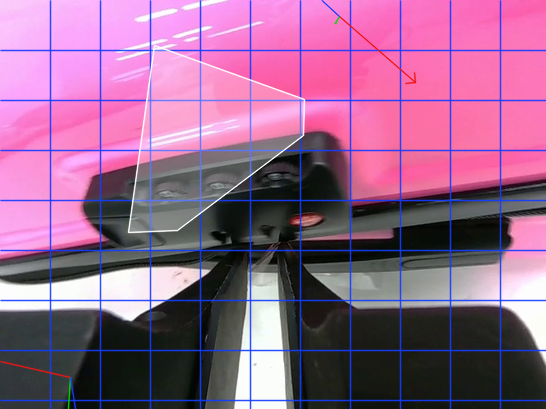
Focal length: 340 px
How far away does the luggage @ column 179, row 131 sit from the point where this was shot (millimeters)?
~96 millimeters

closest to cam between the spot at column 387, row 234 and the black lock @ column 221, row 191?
the black lock @ column 221, row 191

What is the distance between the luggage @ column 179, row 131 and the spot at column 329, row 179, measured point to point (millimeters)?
~45 millimeters

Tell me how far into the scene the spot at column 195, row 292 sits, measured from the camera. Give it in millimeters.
~91 millimeters

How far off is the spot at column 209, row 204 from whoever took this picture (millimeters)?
~101 millimeters

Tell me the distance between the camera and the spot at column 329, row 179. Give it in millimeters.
~92 millimeters

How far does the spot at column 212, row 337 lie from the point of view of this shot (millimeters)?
~84 millimeters

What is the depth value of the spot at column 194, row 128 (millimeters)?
~95 millimeters

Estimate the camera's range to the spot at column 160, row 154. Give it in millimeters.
~102 millimeters

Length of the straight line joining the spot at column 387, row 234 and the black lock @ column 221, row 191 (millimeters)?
~91 millimeters

